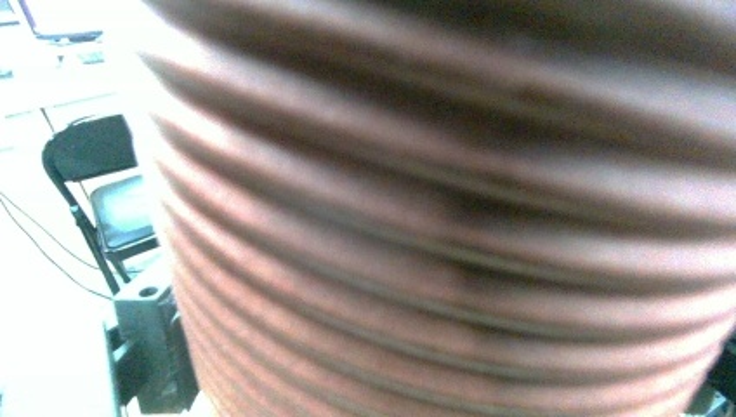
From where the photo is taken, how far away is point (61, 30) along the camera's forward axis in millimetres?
1497

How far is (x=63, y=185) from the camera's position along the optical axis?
0.908m

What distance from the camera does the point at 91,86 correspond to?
48.57 inches

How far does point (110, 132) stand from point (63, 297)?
78.9cm

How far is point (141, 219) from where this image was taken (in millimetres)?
1080

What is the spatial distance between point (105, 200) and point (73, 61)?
58.9cm

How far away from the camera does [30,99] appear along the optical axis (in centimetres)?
111.2

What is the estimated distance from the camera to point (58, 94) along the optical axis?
1.168 meters

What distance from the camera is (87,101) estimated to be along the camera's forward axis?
123.8 cm

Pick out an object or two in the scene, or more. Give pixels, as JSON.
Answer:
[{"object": "ribbed cups", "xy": [452, 226]}]

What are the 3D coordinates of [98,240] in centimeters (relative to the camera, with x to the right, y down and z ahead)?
(-74.8, 8.8, 103.5)

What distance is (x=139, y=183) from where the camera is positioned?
123.9 cm

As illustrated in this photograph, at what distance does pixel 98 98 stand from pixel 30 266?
0.598m

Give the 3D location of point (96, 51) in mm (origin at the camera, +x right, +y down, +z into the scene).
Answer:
(-1056, -612, 1451)

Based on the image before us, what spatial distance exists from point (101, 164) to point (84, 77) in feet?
1.764
